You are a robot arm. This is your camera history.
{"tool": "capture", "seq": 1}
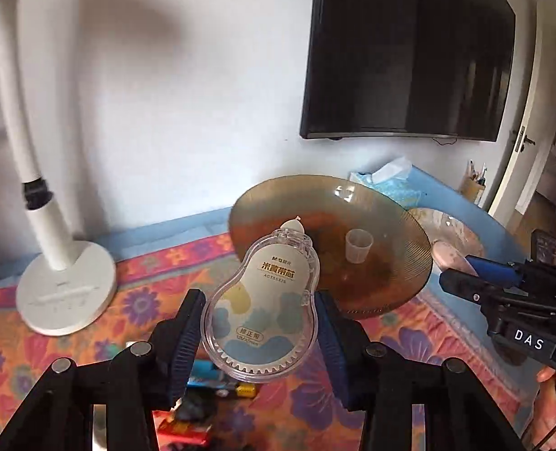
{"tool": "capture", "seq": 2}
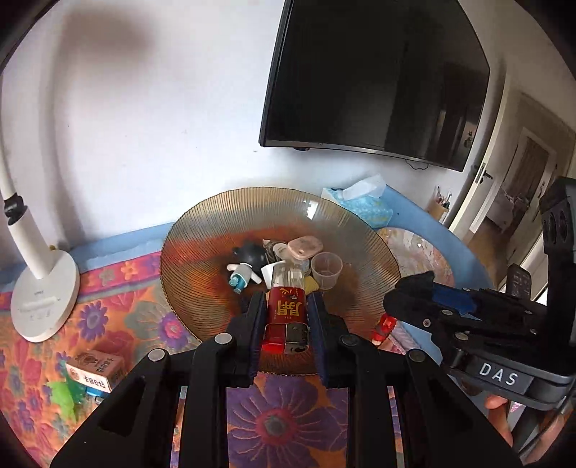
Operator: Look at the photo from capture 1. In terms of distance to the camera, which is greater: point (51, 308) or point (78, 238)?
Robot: Point (78, 238).
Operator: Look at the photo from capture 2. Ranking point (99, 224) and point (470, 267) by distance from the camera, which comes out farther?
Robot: Point (470, 267).
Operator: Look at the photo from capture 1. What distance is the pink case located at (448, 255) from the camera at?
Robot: 7.7 inches.
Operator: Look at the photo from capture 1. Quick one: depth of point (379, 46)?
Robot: 13.0 inches.
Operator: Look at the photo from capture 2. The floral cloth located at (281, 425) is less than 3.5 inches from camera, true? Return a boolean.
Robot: False
